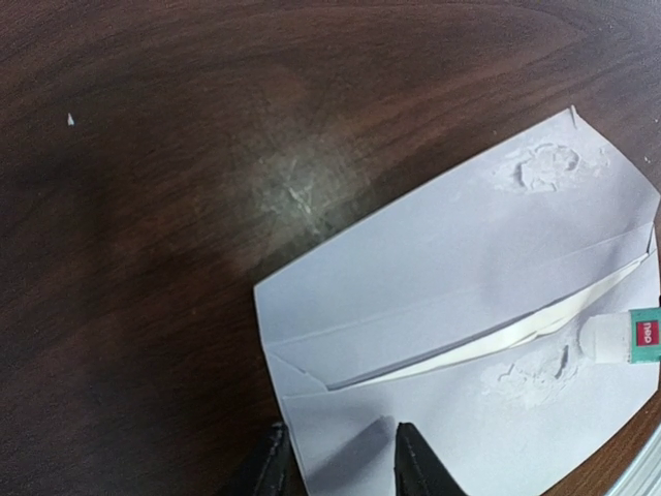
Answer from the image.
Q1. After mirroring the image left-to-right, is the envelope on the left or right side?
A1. left

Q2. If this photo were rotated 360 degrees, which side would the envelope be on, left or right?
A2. right

